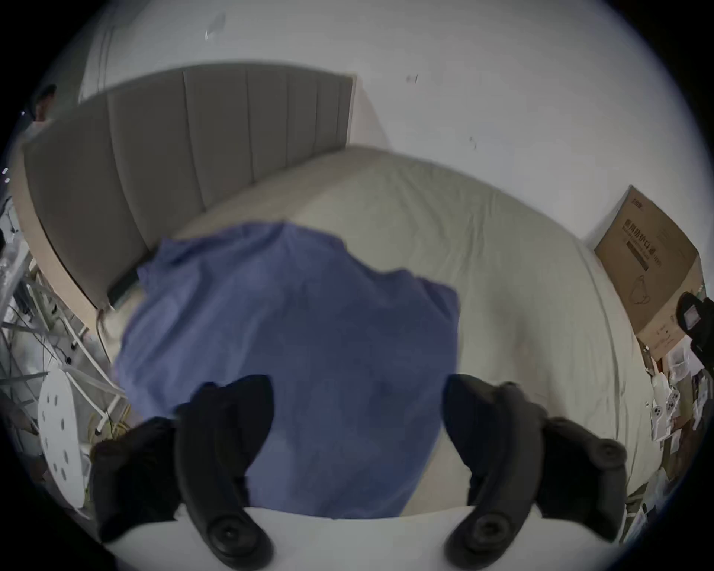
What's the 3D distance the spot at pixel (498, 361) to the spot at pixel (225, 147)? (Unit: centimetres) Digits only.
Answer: 63.2
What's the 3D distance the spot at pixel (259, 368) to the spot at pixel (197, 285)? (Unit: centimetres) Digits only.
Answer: 14.5
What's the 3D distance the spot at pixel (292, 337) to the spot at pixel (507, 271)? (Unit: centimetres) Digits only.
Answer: 38.9
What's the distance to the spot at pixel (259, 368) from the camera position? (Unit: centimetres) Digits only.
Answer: 18.2
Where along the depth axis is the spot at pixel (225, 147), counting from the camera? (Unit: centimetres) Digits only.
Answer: 34.1
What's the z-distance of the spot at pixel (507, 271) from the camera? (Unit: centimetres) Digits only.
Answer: 34.1
